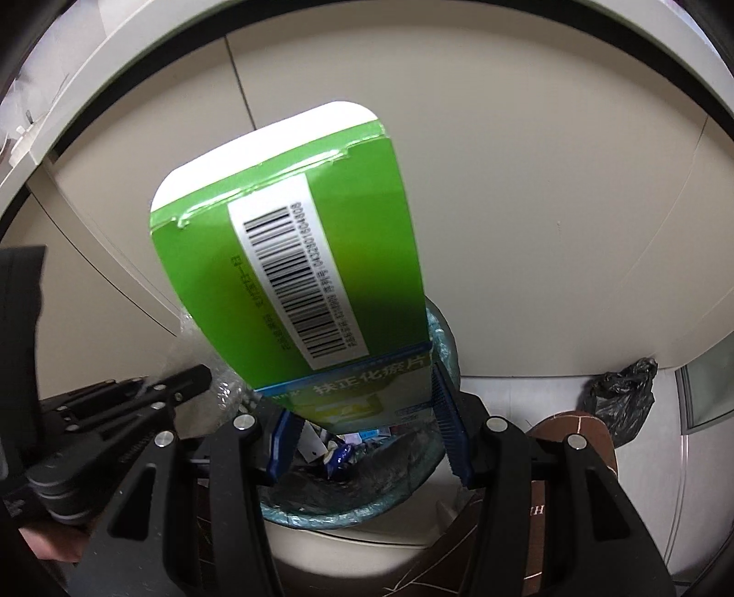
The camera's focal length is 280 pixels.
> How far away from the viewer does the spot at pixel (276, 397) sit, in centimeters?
7.4cm.
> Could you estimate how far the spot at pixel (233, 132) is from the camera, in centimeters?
18.2cm.
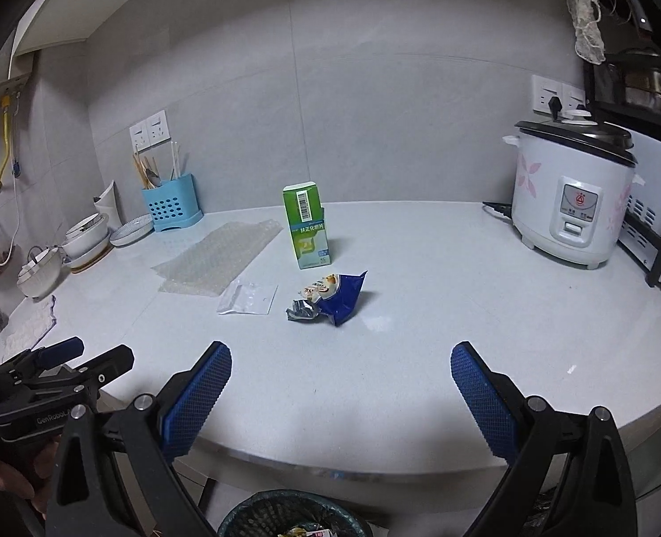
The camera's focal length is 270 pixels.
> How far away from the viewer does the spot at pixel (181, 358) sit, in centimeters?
28.2cm.
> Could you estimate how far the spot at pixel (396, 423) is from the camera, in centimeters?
19.7cm.
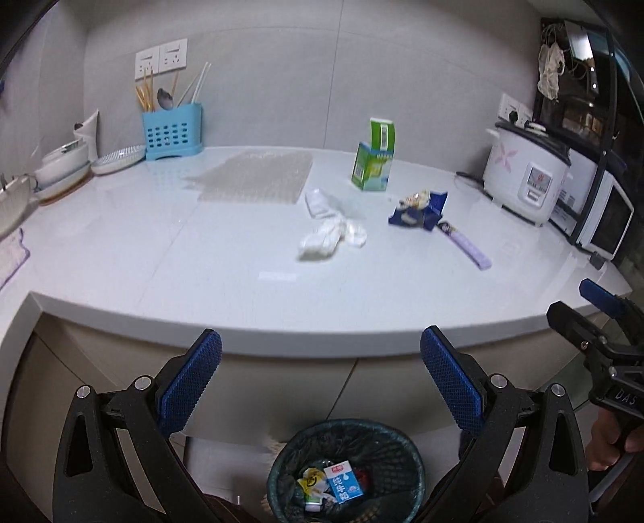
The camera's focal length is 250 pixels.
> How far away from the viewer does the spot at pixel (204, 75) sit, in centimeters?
43.5cm.
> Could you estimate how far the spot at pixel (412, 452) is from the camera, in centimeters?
34.4cm.
